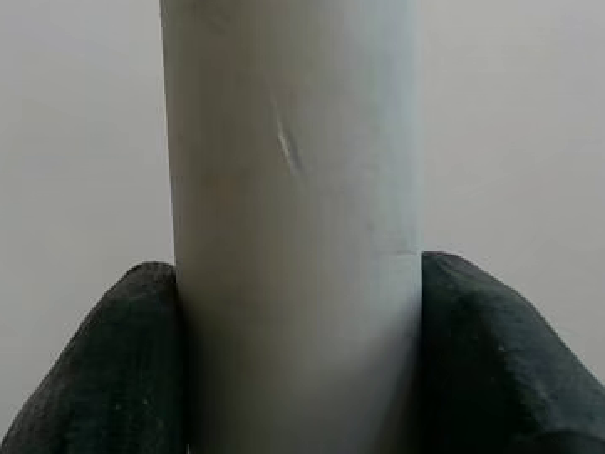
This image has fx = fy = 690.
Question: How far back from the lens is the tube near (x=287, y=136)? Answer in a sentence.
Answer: Relative to the camera, the tube near (x=287, y=136) sits at a depth of 7.4 centimeters.

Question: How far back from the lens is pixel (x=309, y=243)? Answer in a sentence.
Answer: Relative to the camera, pixel (x=309, y=243) sits at a depth of 7.5 centimeters.

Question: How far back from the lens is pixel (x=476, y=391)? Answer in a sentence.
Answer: Relative to the camera, pixel (x=476, y=391) sits at a depth of 7.2 centimeters.

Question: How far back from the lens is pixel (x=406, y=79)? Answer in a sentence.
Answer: Relative to the camera, pixel (x=406, y=79) sits at a depth of 8.0 centimeters.

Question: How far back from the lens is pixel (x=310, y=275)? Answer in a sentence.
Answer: Relative to the camera, pixel (x=310, y=275) sits at a depth of 7.6 centimeters.

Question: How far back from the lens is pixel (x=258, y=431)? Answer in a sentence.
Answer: Relative to the camera, pixel (x=258, y=431) sits at a depth of 8.1 centimeters.

